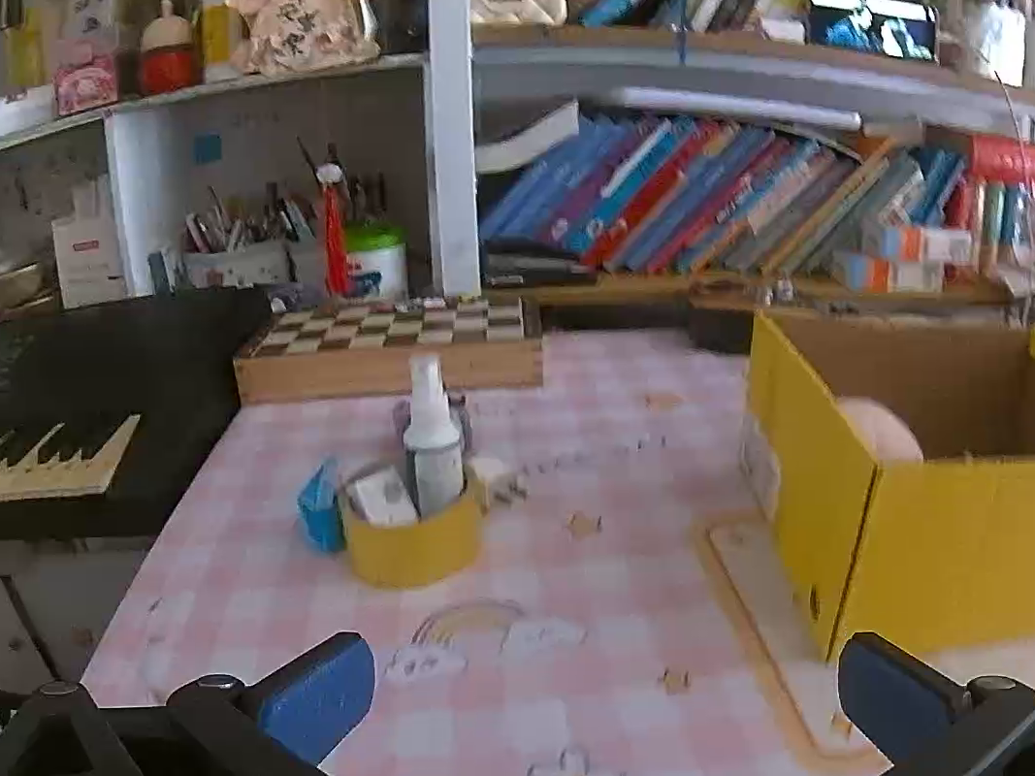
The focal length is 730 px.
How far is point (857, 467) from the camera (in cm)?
31.2
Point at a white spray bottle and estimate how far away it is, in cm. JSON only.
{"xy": [434, 443], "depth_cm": 40.1}
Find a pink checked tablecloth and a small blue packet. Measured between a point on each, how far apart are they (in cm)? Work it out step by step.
Pink checked tablecloth: at (533, 695), depth ≈ 33.6 cm
Small blue packet: at (322, 506), depth ≈ 41.1 cm
Offset in the image plane ≈ 15.9 cm
Depth offset = 41.1 − 33.6 = 7.5 cm
Distance = √(offset in the image plane² + depth offset²) = √(15.9² + 7.5²) = 17.6 cm
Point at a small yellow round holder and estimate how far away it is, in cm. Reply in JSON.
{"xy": [414, 535], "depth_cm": 39.3}
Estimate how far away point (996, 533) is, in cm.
31.3
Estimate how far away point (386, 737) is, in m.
0.308
